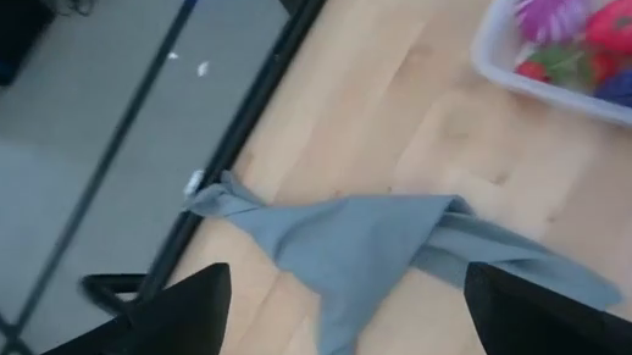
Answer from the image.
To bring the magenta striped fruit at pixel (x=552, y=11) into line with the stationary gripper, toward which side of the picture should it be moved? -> left
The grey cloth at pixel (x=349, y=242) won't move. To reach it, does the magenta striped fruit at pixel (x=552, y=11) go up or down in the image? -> down
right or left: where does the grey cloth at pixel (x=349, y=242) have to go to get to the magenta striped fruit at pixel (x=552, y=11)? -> right
